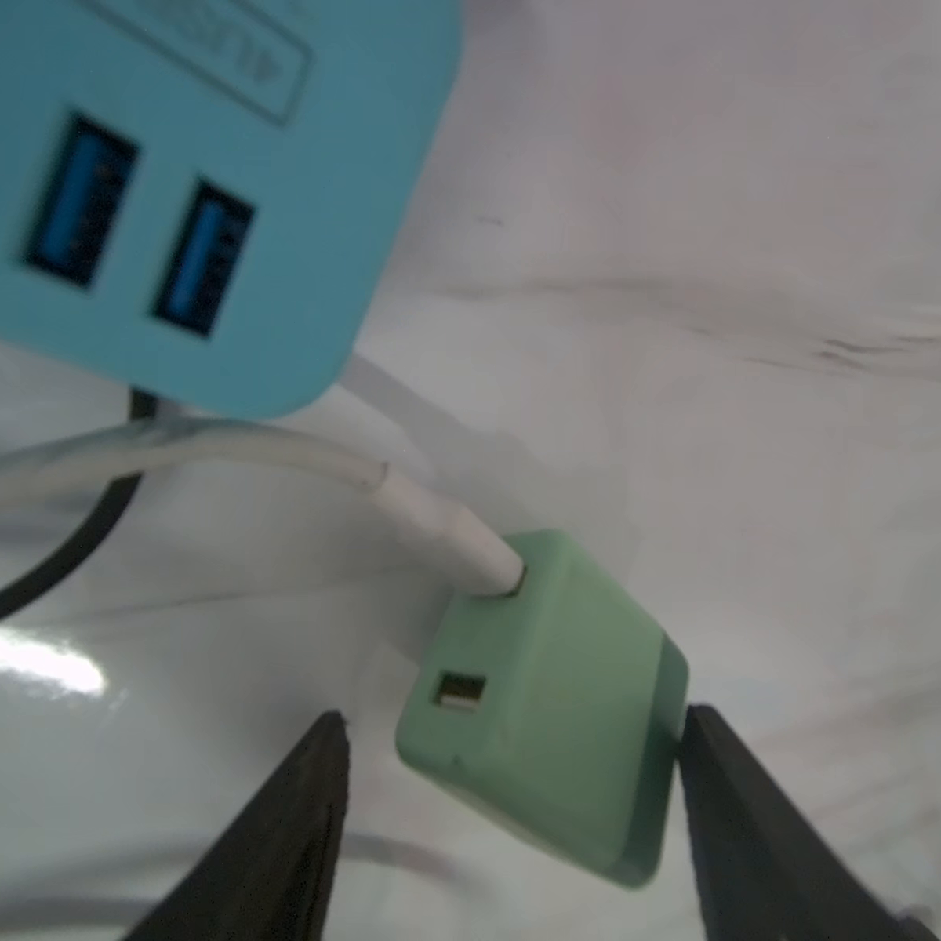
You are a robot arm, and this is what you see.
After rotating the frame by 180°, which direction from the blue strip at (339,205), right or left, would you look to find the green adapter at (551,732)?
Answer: Left
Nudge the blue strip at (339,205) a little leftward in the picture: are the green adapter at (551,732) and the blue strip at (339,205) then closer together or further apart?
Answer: Further apart
